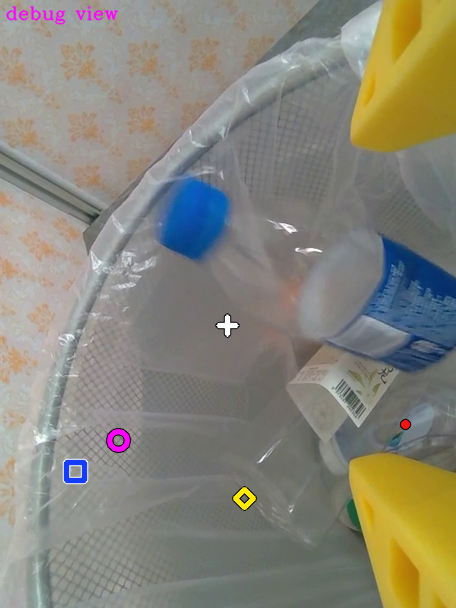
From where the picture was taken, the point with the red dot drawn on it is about 292 millimeters away.
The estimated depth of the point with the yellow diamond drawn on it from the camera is 234 millimeters.
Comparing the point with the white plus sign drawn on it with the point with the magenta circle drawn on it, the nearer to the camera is the point with the magenta circle drawn on it.
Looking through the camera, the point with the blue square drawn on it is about 155 millimeters away.
